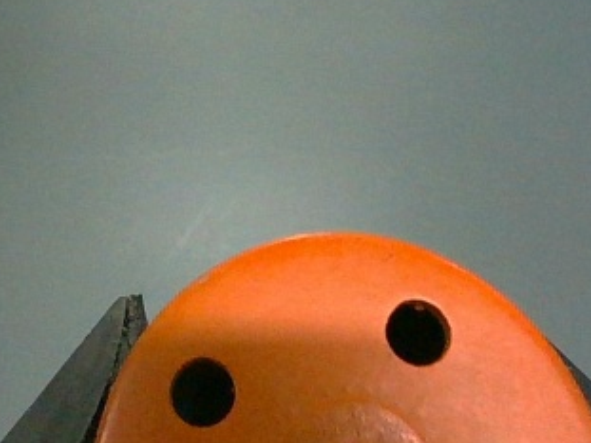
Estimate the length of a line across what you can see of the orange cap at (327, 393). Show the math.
True size: about 4.2 cm
Edge pixels: (111, 393), (582, 393)
Size in pixels = 582 - 111 = 471 px
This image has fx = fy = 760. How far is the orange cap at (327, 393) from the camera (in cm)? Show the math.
Depth = focal length * true size / size in pixels = 760 * 4.2 / 471 = 6.8 cm
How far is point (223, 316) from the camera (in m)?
0.070
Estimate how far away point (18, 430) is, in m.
0.071
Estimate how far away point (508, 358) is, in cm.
6.6
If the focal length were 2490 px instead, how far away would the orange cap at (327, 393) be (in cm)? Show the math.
Depth = focal length * true size / size in pixels = 2490 * 4.2 / 471 = 22.2 cm
